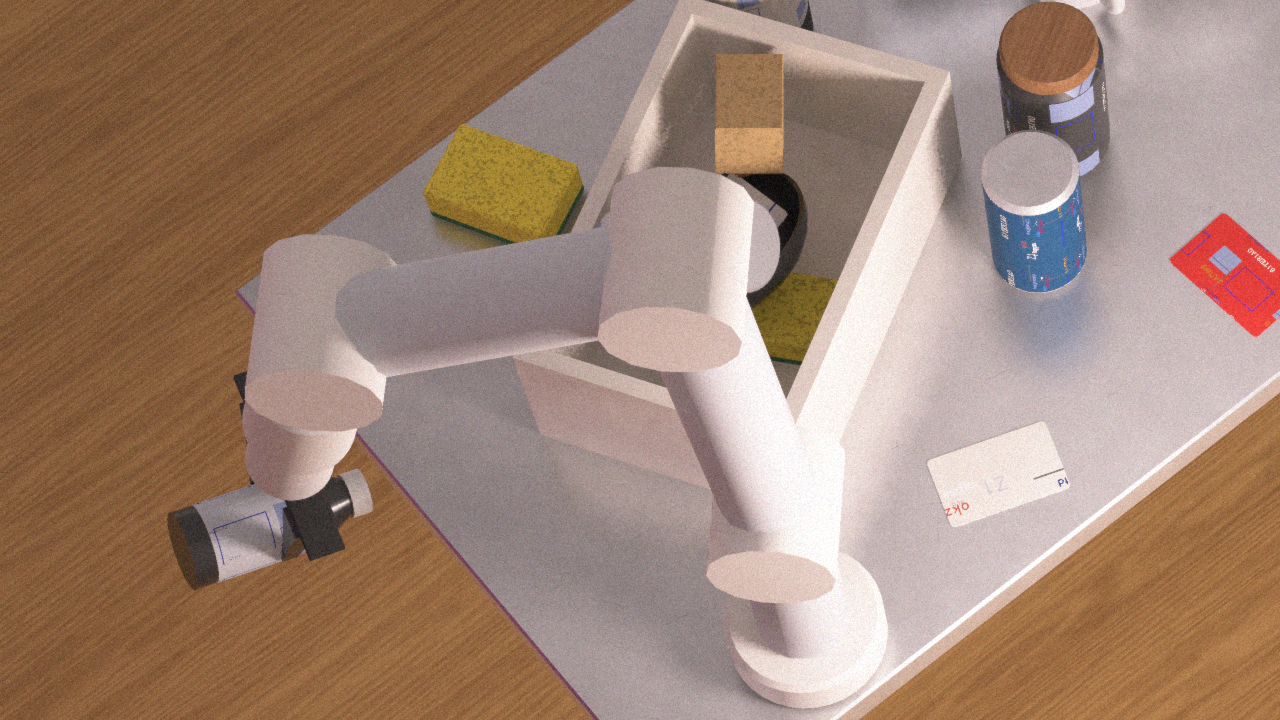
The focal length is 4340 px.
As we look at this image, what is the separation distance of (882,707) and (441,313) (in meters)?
1.307

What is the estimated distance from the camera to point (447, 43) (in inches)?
160.44

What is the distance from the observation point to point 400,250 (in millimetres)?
3108

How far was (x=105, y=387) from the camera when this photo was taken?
155.91 inches

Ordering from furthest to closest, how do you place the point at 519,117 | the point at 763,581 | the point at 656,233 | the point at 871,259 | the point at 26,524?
the point at 26,524 → the point at 519,117 → the point at 871,259 → the point at 763,581 → the point at 656,233

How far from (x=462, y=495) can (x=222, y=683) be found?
33.66 inches

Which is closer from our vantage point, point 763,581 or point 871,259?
point 763,581

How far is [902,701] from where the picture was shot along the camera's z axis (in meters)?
3.714

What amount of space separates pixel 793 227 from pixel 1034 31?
0.698 feet

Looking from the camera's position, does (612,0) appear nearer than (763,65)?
No

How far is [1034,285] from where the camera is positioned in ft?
9.866

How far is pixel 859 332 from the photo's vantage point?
2.954 meters

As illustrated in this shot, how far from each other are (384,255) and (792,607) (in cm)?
42.1

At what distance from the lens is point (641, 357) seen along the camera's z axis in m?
2.467

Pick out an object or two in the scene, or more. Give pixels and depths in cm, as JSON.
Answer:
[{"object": "jar", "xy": [1055, 78], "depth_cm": 294.1}, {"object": "card", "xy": [998, 474], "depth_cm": 296.3}]

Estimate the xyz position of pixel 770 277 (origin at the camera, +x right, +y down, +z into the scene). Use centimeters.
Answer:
(8.7, -5.5, 288.4)

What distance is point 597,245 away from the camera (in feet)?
8.058

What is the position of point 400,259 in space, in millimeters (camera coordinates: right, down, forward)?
(-171, -72, 3104)
